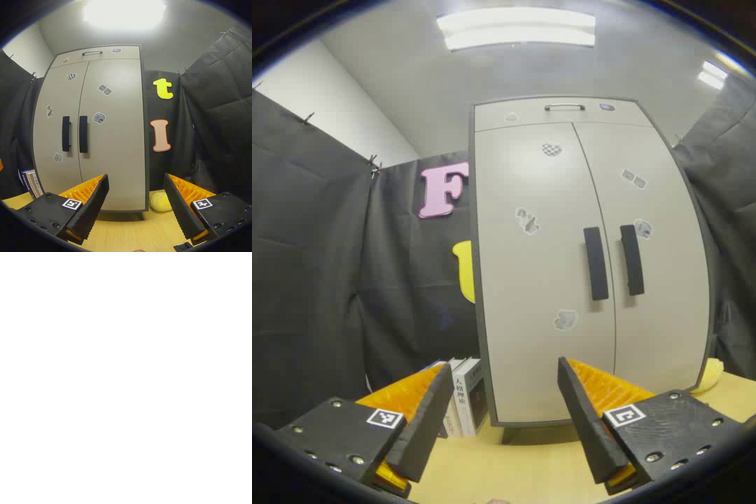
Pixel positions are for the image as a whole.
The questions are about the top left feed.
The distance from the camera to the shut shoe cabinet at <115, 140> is 40.3 cm.
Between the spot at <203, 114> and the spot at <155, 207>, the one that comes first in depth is the spot at <155, 207>.
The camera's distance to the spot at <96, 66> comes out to 45.8 cm.
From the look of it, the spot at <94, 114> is 41.8 cm from the camera.
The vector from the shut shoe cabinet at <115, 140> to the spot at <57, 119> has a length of 26.9 cm.
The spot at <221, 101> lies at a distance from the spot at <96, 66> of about 66.0 cm.
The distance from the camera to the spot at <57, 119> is 41.6 cm.
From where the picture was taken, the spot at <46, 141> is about 40.2 cm away.
